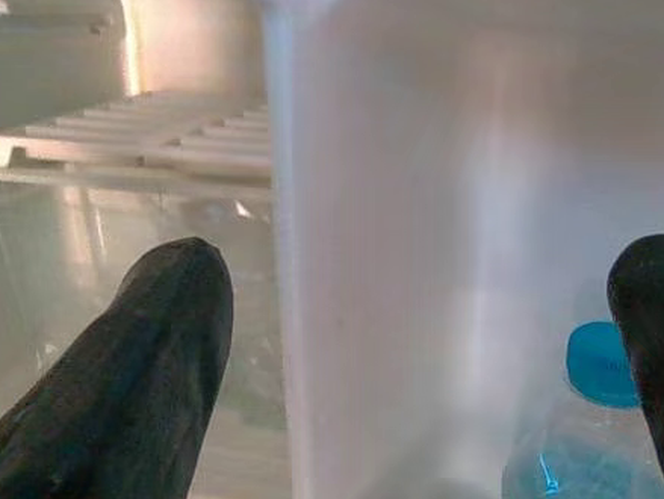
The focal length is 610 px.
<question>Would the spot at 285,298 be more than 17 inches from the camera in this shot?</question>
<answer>nope</answer>
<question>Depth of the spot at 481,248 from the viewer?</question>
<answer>about 9 inches</answer>
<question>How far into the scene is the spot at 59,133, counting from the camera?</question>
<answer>about 19 inches</answer>
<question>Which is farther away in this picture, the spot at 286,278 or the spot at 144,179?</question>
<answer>the spot at 144,179</answer>
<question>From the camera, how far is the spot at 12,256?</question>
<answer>about 23 inches</answer>
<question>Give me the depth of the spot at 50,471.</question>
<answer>about 2 inches</answer>
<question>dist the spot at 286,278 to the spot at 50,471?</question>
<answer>about 6 inches</answer>
